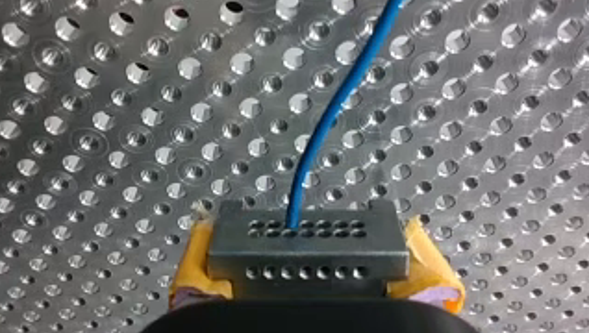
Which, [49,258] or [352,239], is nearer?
[352,239]

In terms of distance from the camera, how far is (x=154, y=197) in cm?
25.4

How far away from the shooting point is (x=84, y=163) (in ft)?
0.797

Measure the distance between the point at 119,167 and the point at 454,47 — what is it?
0.147 metres

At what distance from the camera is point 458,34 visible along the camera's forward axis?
0.204 meters

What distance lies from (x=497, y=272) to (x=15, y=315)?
258 mm

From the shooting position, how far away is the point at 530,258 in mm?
278

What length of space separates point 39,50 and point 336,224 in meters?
0.146

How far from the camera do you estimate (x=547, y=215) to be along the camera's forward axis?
260mm

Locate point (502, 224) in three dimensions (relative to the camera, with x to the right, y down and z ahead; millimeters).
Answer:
(98, 28, 263)

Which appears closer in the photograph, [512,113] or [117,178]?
[512,113]

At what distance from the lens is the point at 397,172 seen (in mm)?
247

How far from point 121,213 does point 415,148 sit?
139 mm

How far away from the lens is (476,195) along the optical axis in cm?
25.2

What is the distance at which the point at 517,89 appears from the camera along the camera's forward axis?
8.60 inches

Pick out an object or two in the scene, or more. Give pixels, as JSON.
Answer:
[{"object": "blue cable", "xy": [352, 82]}]

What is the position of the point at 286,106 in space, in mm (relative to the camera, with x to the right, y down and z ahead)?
(-3, -24, 223)

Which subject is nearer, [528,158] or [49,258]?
[528,158]
